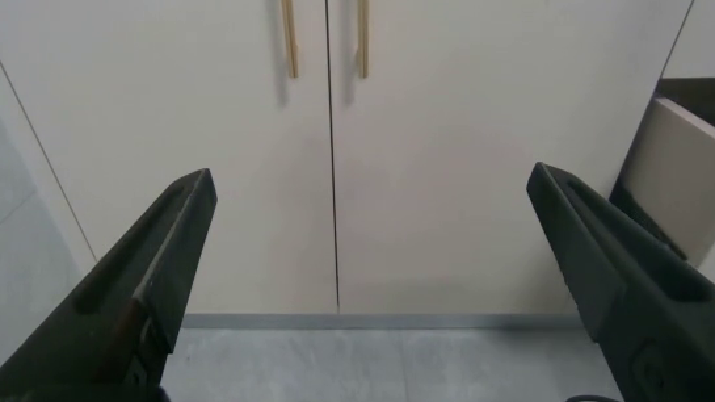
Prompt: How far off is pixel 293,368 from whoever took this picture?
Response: 76.8 centimetres.

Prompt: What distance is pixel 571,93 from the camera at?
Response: 51.1 centimetres.

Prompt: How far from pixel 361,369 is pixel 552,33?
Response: 60.3 centimetres.

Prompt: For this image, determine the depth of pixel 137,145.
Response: 53.9 centimetres.

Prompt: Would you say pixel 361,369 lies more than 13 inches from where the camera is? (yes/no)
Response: Yes.

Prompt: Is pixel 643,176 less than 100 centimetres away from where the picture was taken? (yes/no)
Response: Yes.

